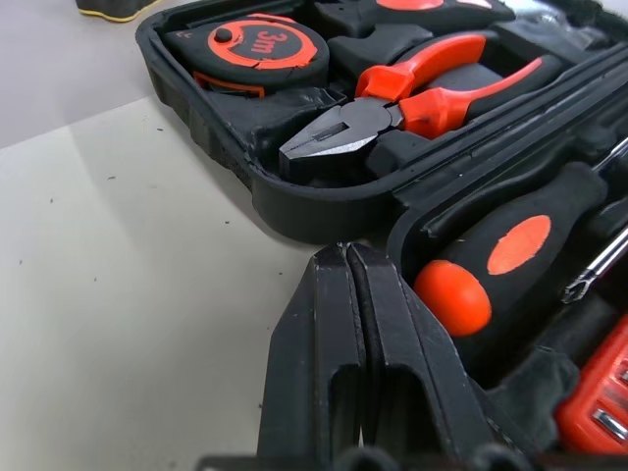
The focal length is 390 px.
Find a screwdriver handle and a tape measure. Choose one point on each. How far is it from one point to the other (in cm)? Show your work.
Screwdriver handle: at (491, 266), depth: about 9.9 cm
Tape measure: at (257, 46), depth: about 15.1 cm
Offset across the image: about 10.7 cm
Depth offset = 15.1 - 9.9 = 5.2 cm
Straight-line distance = sqrt(offset across the image^2 + depth offset^2) = sqrt(10.7^2 + 5.2^2) = 11.9 cm
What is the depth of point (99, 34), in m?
0.209
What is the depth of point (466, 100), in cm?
14.1
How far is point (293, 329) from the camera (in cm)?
6.7
